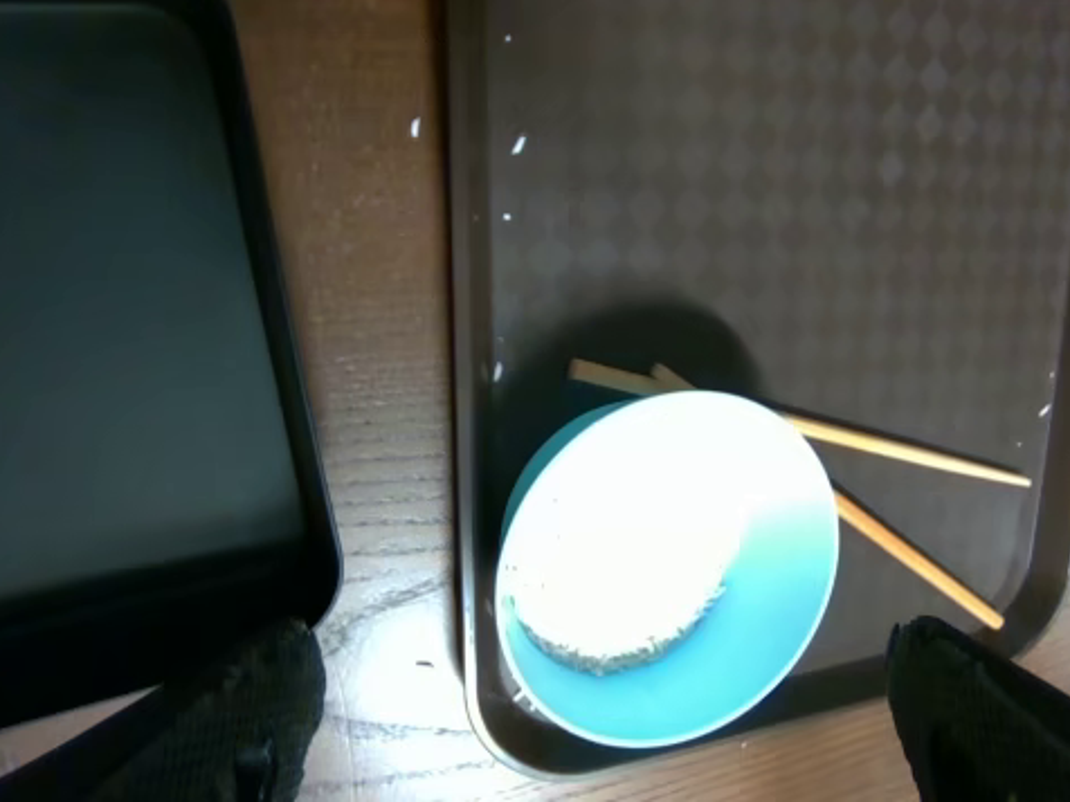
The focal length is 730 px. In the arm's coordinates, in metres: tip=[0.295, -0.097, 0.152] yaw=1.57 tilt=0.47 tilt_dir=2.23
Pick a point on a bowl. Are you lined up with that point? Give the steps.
Bowl: pixel (693, 457)
Spot straight below the gripper: (416, 420)
Offset right in the picture ≈ 0.097 m
Offset up in the picture ≈ -0.018 m
Picture right, in the arm's axes = (cos(yaw), sin(yaw)) = (cos(1.57), sin(1.57)) = (0.001, 1.000)
Picture up, in the arm's axes = (-sin(yaw), cos(yaw)) = (-1.000, 0.001)
Move = offset right · picture right + offset up · picture up = 0.097 · (0.001, 1.000) + (-0.018) · (-1.000, 0.001) = (0.018, 0.097) m
Target = tip + move = (0.295, -0.097) + (0.018, 0.097) = (0.313, 0.000) m
Length of the move = √(0.018² + 0.097²) = 0.099 m
Lined up (within 0.02 m)? 0.099 ≥ 0.02, so no
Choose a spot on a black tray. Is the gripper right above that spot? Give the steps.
Black tray: pixel (104, 513)
Spot straight below the gripper: (416, 420)
Offset right in the picture ≈ -0.093 m
Offset up in the picture ≈ -0.022 m
Picture right, in the arm's axes = (cos(yaw), sin(yaw)) = (cos(1.57), sin(1.57)) = (0.001, 1.000)
Picture up, in the arm's axes = (-sin(yaw), cos(yaw)) = (-1.000, 0.001)
Move = offset right · picture right + offset up · picture up = -0.093 · (0.001, 1.000) + (-0.022) · (-1.000, 0.001) = (0.022, -0.093) m
Target = tip + move = (0.295, -0.097) + (0.022, -0.093) = (0.317, -0.190) m
Length of the move = √(0.022² + (-0.093)²) = 0.096 m
Lined up (within 0.02 m)? 0.096 ≥ 0.02, so no
